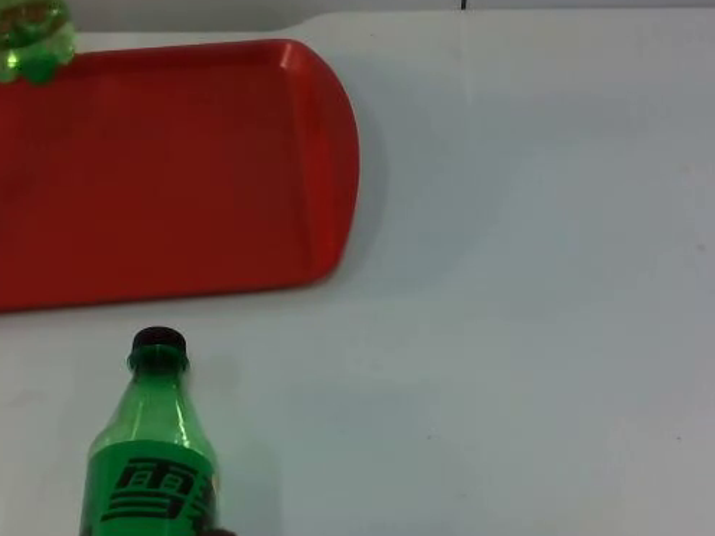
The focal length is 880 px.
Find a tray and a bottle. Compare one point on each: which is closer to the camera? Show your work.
Tray: at (195, 169), depth ≈ 60.1 cm
Bottle: at (150, 489), depth ≈ 37.7 cm
Comparison: 37.7 < 60.1
Closer: bottle
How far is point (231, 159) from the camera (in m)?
0.61
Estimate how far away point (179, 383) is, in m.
0.45
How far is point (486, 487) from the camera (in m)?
0.44
